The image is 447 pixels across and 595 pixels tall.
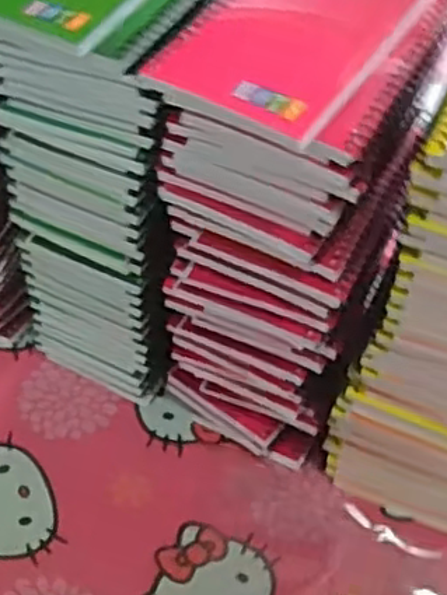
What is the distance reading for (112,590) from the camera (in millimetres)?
499

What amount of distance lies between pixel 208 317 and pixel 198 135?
0.454ft

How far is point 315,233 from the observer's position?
403 millimetres

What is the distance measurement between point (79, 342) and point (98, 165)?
6.48 inches

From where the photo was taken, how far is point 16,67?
1.381ft

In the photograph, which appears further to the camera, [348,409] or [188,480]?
[188,480]

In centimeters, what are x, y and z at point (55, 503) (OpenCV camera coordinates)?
(-10.8, 13.2, 53.5)

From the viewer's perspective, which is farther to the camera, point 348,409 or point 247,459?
point 247,459

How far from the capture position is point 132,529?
52.4 cm

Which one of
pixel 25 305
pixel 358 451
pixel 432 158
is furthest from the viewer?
pixel 25 305

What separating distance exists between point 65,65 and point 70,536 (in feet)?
0.941

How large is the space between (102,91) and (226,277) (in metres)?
0.111

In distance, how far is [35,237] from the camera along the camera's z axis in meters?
0.517

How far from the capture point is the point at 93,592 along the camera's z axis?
0.498m

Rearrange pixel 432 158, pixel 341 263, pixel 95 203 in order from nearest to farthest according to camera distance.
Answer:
pixel 432 158, pixel 341 263, pixel 95 203

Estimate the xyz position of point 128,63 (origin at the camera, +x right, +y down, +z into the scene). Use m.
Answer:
(-0.042, -0.103, 0.383)

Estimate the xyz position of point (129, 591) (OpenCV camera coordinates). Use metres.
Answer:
(-0.056, 0.177, 0.499)

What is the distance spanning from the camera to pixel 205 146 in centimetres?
39.5

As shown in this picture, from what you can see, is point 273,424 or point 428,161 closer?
point 428,161

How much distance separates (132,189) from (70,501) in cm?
21.5

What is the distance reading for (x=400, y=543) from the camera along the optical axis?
51.8cm

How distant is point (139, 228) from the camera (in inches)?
18.21

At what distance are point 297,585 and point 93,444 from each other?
0.536 ft
